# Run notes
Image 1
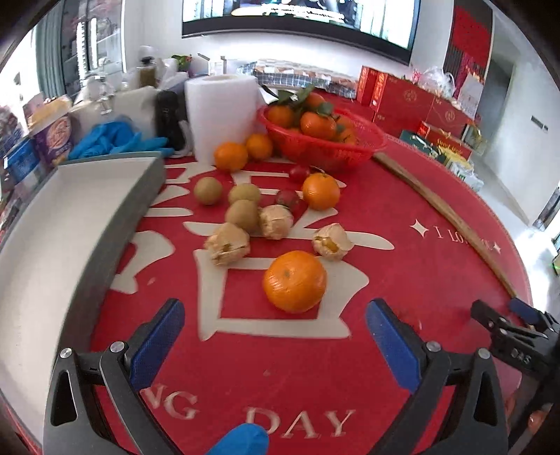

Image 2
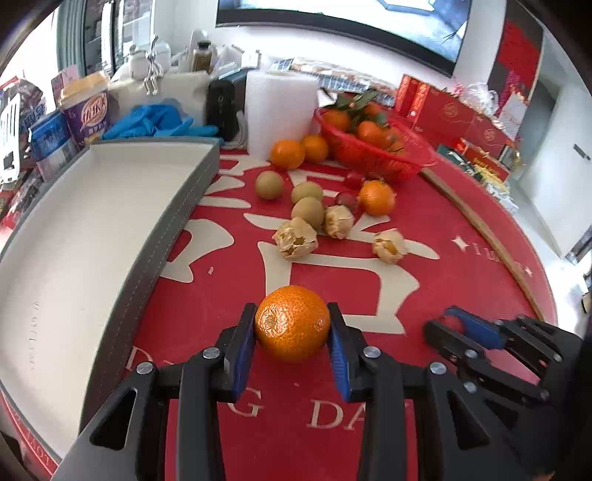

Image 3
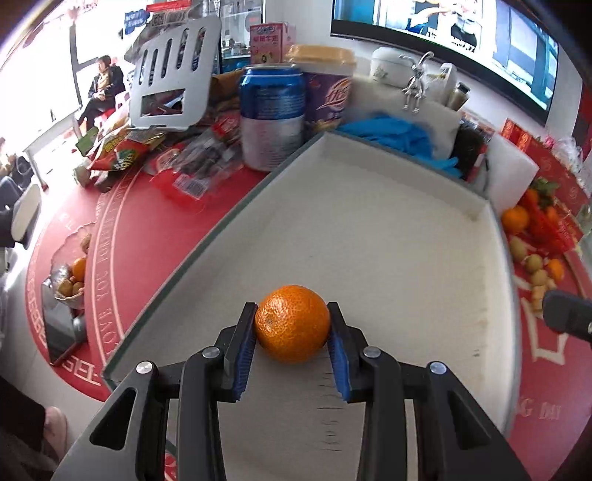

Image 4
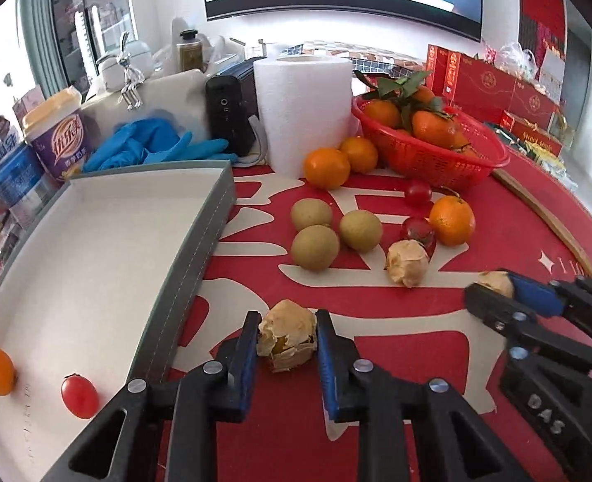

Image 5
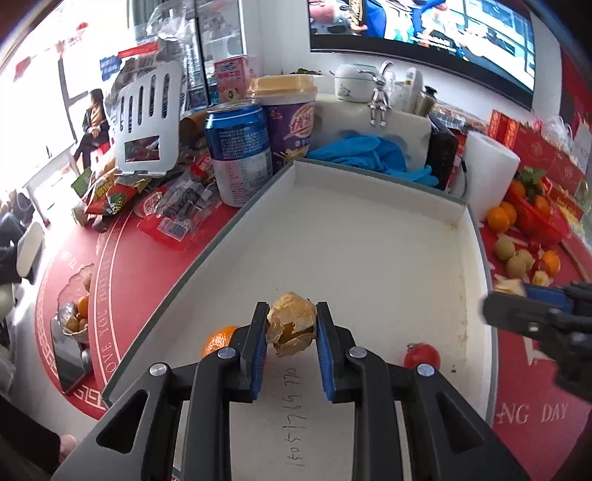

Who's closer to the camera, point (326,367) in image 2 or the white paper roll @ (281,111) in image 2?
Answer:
point (326,367) in image 2
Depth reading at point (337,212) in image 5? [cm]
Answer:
22.7
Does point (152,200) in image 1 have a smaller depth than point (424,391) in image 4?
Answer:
nope
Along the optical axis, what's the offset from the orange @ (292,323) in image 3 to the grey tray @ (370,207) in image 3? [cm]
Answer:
9.6
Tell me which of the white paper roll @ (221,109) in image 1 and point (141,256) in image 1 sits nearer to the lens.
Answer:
point (141,256) in image 1
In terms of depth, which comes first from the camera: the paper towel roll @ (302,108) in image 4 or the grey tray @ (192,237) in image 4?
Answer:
grey tray
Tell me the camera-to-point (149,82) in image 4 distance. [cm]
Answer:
17.4
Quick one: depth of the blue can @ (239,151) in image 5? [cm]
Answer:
19.6
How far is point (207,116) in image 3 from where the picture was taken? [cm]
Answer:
22.2
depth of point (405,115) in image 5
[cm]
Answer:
21.5
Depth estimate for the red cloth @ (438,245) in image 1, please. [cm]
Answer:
18.4
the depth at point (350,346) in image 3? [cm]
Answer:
8.1
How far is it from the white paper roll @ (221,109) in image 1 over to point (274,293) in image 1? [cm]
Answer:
18.6
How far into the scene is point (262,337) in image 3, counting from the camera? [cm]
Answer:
10.0
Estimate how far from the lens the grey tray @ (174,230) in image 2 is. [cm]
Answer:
15.0
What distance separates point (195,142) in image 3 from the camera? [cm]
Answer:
21.2
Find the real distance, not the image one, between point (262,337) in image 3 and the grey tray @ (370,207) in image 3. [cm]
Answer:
14.7
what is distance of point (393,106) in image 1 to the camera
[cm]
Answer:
101.6
